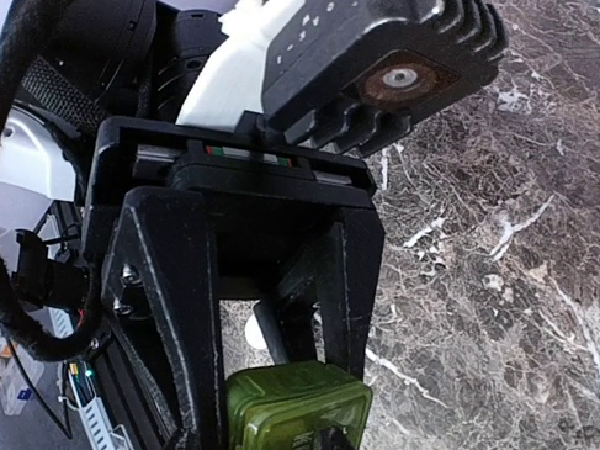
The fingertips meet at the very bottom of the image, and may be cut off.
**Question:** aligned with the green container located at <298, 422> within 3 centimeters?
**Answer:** Yes

